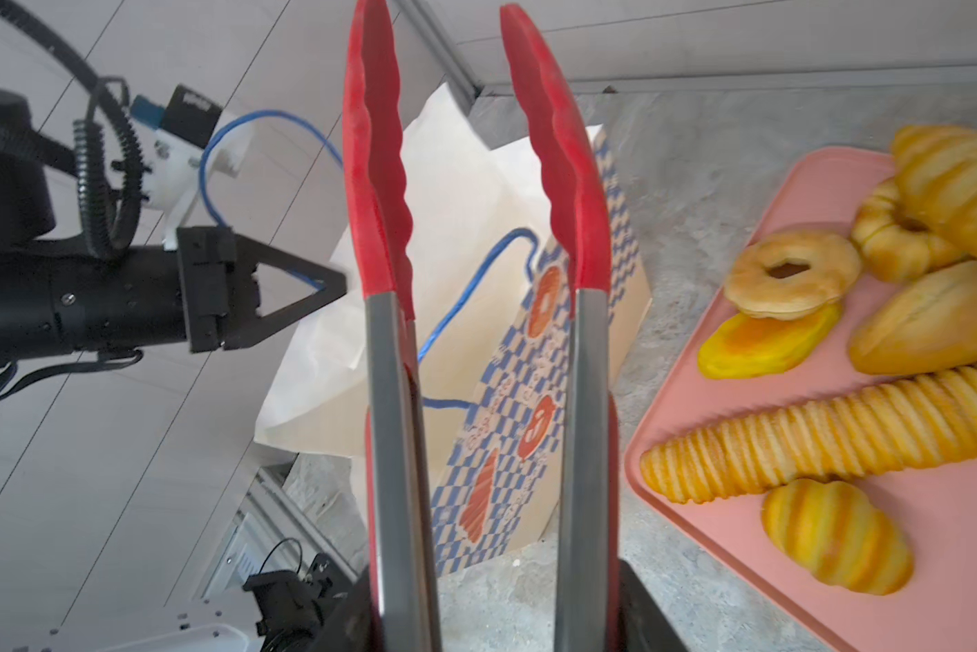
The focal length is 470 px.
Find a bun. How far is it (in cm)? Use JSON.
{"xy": [972, 180], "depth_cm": 32.4}
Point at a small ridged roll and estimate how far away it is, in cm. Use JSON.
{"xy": [825, 526], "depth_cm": 33.2}
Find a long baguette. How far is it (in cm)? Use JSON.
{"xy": [944, 417], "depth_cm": 33.7}
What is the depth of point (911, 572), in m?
0.328
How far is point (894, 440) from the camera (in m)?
0.349
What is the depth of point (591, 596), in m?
0.085
